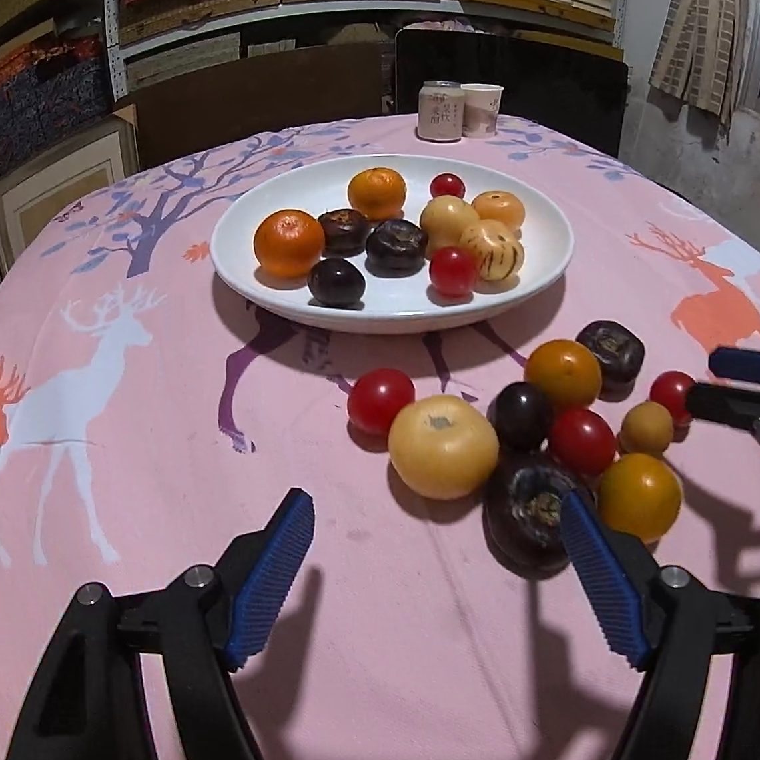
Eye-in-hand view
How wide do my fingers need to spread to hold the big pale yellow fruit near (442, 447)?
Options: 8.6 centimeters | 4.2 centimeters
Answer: 4.2 centimeters
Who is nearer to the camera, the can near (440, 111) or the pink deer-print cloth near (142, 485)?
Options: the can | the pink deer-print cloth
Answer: the pink deer-print cloth
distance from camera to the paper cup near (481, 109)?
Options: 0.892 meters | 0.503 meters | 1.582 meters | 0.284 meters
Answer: 0.503 meters
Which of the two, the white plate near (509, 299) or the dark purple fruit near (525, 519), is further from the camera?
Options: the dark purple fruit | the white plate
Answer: the white plate
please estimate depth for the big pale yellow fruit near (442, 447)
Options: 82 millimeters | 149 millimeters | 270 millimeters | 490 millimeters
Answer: 149 millimeters
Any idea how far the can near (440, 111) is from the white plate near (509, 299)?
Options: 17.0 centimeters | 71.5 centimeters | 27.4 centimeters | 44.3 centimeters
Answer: 44.3 centimeters
